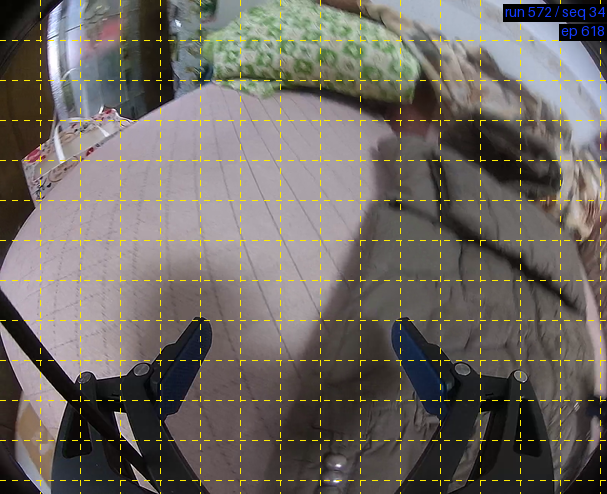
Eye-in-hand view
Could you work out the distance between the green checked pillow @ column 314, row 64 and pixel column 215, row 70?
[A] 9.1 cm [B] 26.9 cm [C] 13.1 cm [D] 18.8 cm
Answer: B
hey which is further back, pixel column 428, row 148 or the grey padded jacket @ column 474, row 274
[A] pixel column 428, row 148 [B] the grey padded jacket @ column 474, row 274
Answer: A
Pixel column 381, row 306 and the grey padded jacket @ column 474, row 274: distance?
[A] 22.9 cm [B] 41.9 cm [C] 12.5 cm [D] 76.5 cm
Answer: C
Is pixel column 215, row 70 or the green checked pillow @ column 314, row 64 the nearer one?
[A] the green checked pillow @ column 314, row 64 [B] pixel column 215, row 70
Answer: A
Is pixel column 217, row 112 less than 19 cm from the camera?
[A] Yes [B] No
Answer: B
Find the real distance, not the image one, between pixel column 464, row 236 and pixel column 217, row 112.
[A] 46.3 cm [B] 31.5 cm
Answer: A
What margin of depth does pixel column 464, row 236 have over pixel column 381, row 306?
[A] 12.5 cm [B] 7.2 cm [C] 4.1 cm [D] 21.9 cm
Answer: B
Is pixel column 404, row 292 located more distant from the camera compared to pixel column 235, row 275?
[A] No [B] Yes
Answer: A
